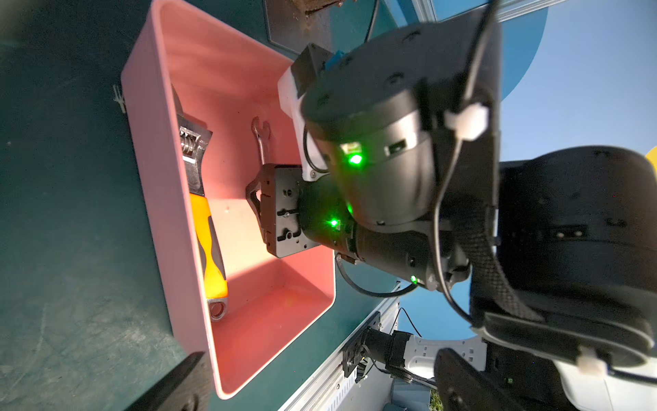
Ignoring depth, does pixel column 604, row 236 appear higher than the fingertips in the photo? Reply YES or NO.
YES.
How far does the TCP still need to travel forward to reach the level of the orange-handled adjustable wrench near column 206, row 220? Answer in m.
0.12 metres.
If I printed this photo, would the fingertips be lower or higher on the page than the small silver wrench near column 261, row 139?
Lower.
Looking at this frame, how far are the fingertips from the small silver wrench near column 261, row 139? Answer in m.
0.22 metres.
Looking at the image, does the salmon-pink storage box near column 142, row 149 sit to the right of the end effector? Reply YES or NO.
NO.
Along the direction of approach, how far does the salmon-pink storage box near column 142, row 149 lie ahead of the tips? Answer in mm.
100 millimetres.
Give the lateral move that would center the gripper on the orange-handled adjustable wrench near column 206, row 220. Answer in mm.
Left by 107 millimetres.
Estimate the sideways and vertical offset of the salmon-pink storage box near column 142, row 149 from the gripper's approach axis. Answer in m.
Left by 0.13 metres, up by 0.05 metres.
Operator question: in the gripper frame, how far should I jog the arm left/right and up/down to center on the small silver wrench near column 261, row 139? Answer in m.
Left by 0.07 metres, up by 0.04 metres.
